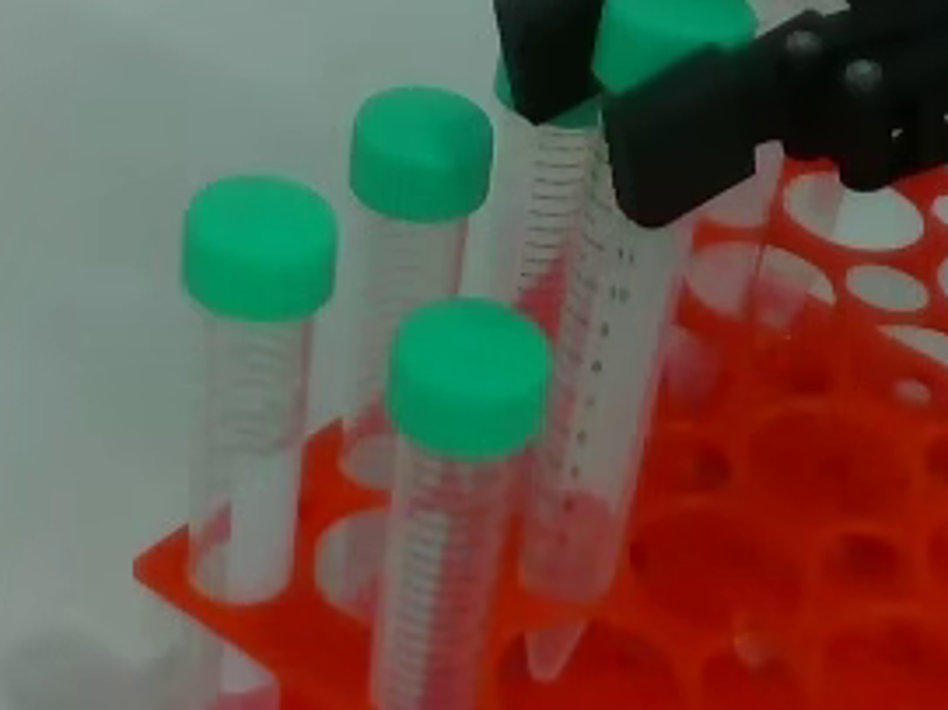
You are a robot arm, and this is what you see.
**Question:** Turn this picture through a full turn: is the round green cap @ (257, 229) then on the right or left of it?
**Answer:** left

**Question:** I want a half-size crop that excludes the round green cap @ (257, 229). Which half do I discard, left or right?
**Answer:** left

